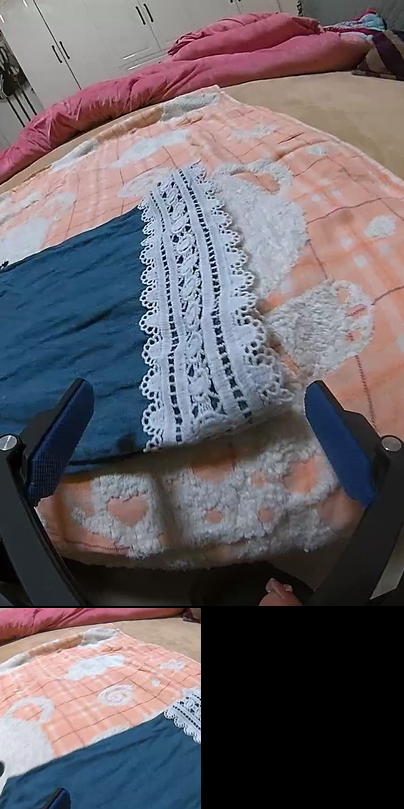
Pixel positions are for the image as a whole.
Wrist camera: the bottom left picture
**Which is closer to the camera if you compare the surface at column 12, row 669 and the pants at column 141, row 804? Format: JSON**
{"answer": "pants at column 141, row 804"}

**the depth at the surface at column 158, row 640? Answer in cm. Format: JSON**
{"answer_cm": 56.4}

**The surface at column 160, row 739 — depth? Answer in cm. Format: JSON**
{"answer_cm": 22.7}

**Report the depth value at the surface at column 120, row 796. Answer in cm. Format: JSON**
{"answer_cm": 17.7}

